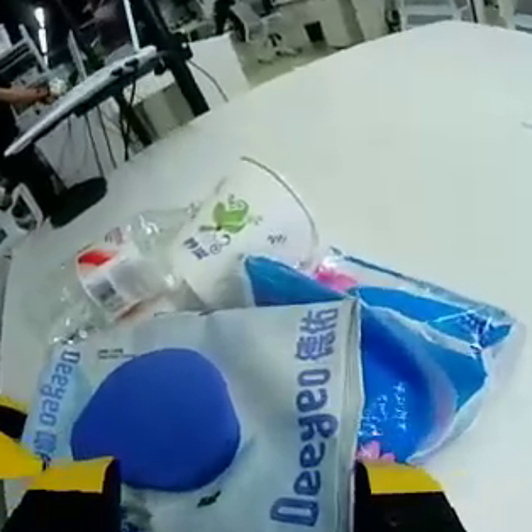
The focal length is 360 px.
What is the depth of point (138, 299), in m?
0.26
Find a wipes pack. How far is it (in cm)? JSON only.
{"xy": [226, 410], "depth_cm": 14.0}
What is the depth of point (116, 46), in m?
0.48
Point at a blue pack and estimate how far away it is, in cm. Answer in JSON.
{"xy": [436, 346], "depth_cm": 12.0}
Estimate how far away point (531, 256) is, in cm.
16.2
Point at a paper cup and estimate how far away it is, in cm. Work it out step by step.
Pixel: (254, 216)
Edge pixels: (194, 294), (295, 193)
Size in pixels = √((295 − 194)² + (294 − 193)²) = 143 px
Actual size ≈ 8.1 cm
Distance from the camera = focal length × actual size / size in pixels = 360 × 8.1 / 143 = 20.4 cm
